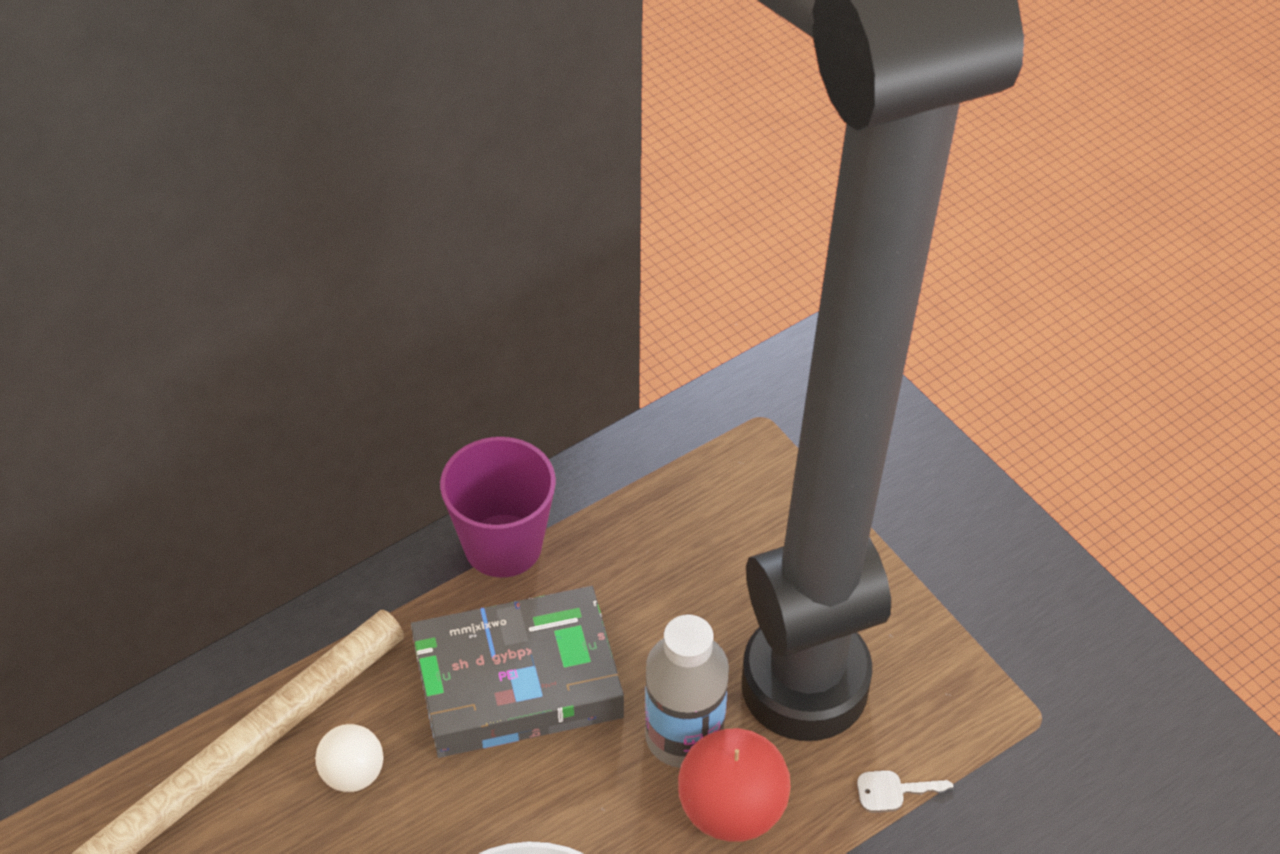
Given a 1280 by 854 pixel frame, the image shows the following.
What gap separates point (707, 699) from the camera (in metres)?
1.235

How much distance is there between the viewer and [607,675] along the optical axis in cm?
130.6

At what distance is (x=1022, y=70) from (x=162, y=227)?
1.820 meters

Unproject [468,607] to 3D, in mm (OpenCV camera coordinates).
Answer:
(-119, 125, 1374)

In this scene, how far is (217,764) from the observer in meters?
1.270

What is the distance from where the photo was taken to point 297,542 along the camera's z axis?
1.813 metres

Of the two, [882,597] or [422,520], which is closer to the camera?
[882,597]

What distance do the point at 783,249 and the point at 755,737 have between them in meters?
1.562

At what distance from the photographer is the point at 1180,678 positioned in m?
1.341

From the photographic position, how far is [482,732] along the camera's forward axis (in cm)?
128.8

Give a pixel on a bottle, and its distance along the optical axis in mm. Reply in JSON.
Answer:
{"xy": [684, 689], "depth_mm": 1228}

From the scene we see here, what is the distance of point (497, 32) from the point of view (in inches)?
60.24

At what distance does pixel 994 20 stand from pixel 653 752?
61.5cm

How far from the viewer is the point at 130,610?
1.731 m

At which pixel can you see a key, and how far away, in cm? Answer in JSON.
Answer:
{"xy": [891, 790], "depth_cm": 128.2}

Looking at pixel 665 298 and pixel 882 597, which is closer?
pixel 882 597

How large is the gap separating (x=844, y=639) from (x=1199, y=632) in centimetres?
122.0

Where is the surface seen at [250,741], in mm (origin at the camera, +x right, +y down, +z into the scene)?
(-252, 204, 1281)

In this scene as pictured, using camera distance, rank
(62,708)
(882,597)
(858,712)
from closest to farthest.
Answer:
1. (882,597)
2. (858,712)
3. (62,708)
